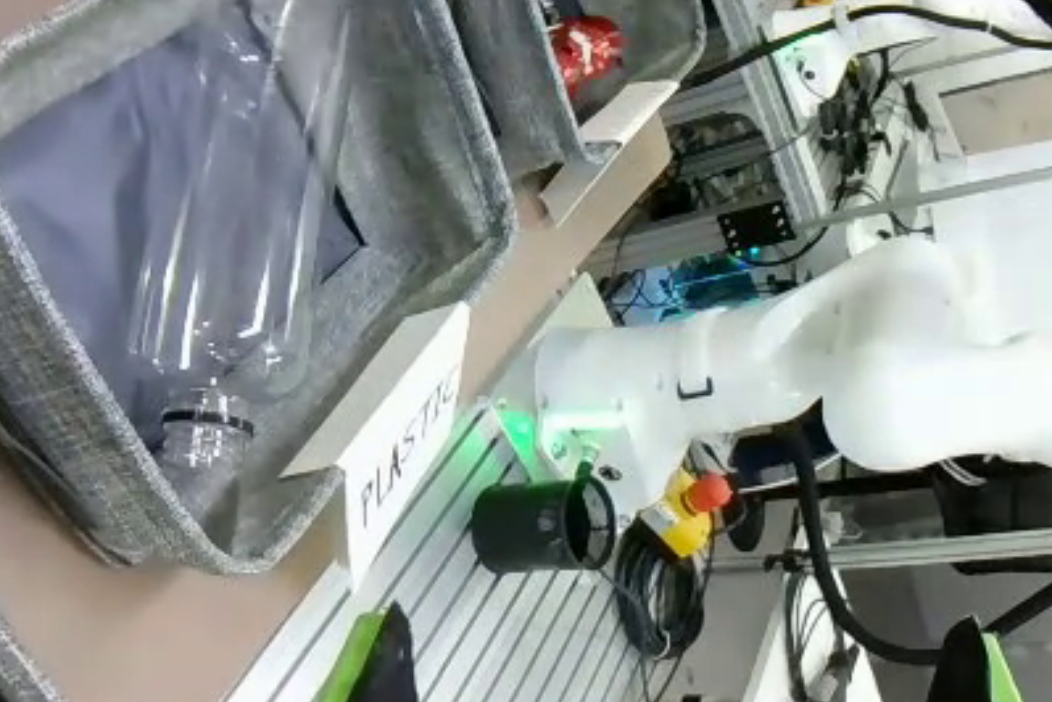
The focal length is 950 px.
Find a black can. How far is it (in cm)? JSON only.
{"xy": [526, 526], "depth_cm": 80.8}
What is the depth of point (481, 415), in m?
0.839
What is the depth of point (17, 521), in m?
0.346
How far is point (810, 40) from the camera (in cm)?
153.0
